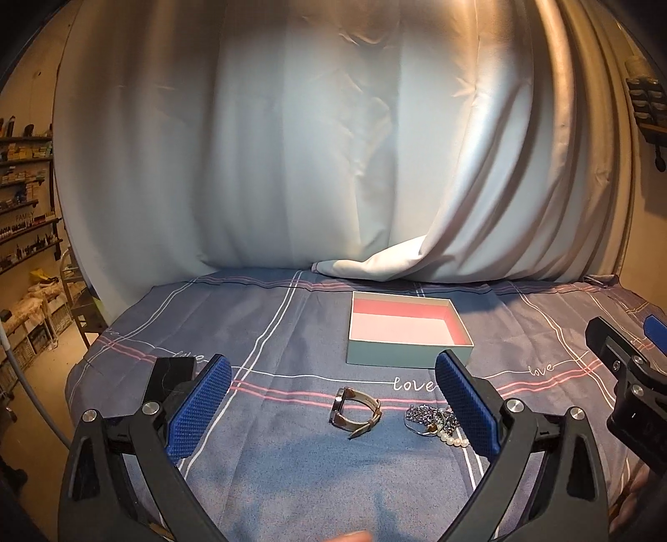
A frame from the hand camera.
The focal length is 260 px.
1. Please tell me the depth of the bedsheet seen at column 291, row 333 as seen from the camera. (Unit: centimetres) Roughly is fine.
45 centimetres
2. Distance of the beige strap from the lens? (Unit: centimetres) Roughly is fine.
29 centimetres
